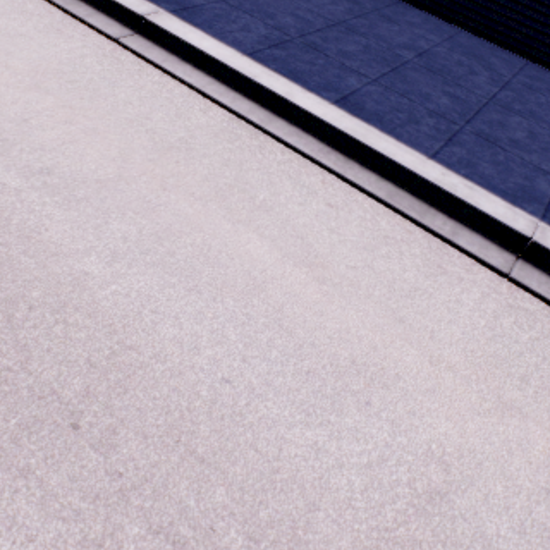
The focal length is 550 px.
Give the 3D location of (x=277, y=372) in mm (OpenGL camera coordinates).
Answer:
(12, -630, -3714)

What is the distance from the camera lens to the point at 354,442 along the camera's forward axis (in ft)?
11.5

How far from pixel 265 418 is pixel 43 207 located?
7.61 feet

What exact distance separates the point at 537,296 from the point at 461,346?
1193 mm

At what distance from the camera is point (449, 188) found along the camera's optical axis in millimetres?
5426

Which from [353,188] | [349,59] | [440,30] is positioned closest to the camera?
[353,188]

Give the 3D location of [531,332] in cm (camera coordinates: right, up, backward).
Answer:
(214, -46, -471)

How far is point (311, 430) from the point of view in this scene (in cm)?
349

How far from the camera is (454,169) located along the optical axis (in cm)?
579

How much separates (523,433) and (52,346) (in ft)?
10.5

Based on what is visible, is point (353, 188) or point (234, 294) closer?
point (234, 294)

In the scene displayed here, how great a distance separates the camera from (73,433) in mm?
3055

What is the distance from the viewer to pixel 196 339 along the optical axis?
3710mm

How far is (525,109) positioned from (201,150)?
4.91 metres

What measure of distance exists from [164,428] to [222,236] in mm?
1748

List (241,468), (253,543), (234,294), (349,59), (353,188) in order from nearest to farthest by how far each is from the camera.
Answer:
(253,543) < (241,468) < (234,294) < (353,188) < (349,59)

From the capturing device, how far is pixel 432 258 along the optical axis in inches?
199

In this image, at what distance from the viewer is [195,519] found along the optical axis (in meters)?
2.94

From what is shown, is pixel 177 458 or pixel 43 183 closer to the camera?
pixel 177 458

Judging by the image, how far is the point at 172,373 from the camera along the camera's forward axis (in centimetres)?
348

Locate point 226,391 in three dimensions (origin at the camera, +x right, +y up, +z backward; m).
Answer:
(-0.31, -0.71, -3.51)

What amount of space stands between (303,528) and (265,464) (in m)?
0.38
